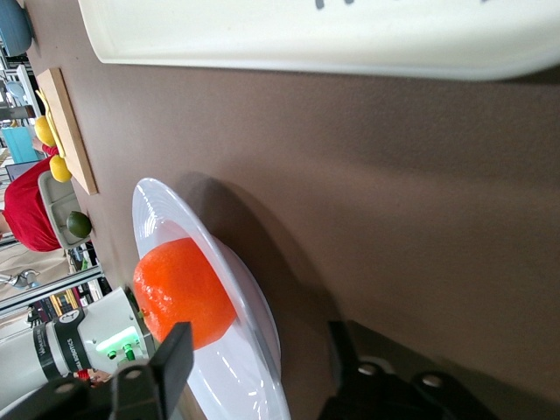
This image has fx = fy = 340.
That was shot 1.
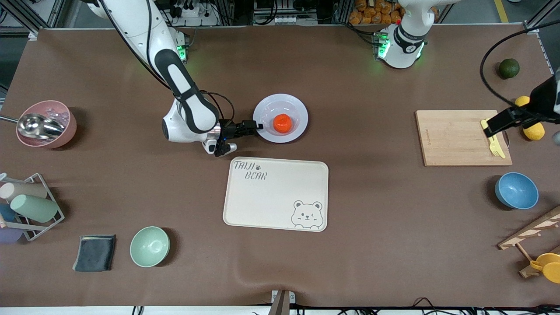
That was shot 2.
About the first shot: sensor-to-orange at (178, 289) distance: 192 mm
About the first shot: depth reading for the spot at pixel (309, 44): 116 mm
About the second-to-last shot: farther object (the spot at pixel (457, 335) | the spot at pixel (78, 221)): The spot at pixel (78, 221)
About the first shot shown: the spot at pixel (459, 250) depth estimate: 98 mm
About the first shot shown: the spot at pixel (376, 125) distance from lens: 108 mm
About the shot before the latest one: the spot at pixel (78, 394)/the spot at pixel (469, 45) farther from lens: The spot at pixel (78, 394)
